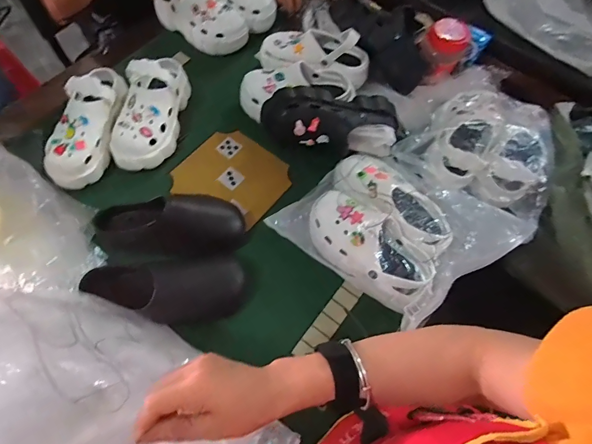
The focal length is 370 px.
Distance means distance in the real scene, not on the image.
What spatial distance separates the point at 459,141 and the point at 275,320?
0.486m

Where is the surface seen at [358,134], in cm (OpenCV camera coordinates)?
(11.9, -17.0, 73.2)

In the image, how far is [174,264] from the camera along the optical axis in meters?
0.586

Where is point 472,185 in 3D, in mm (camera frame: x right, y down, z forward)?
(337, -72, 749)

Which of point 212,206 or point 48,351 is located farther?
point 212,206

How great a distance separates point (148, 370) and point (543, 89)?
1.063m

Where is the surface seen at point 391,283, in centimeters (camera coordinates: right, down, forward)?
(15.5, 10.1, 62.5)

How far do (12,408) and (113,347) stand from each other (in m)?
0.143

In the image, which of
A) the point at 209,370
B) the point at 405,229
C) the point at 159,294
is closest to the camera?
the point at 209,370

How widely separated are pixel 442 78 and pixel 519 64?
22.6 centimetres

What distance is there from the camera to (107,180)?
75.4cm

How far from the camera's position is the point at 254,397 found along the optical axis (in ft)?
0.989

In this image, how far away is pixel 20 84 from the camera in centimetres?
122.9

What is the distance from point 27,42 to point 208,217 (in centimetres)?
210.3

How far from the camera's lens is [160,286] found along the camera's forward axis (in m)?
0.559

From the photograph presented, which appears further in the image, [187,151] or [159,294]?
[187,151]

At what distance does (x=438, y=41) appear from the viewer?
87.7cm

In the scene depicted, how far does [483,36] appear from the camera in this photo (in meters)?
0.913

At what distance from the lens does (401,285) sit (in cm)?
62.7

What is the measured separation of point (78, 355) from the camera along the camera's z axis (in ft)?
1.242

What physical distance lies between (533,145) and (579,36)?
0.323 m

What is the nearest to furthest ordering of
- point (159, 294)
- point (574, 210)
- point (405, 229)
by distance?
point (159, 294), point (405, 229), point (574, 210)

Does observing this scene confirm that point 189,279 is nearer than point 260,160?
Yes
